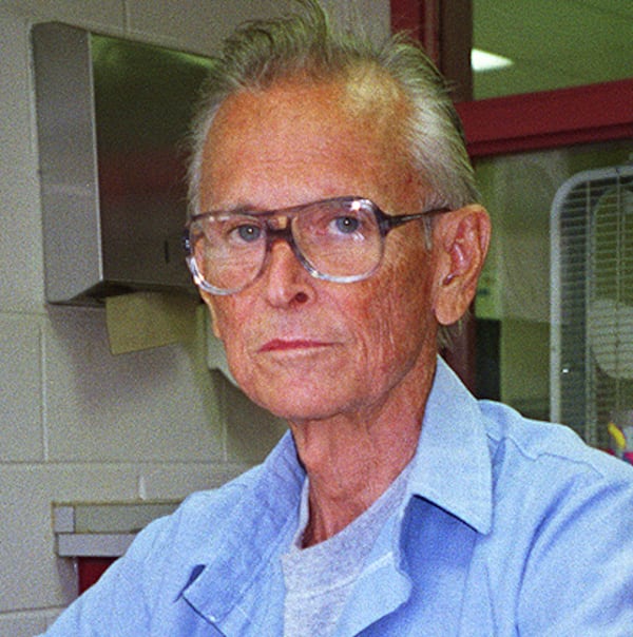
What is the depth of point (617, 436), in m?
2.39
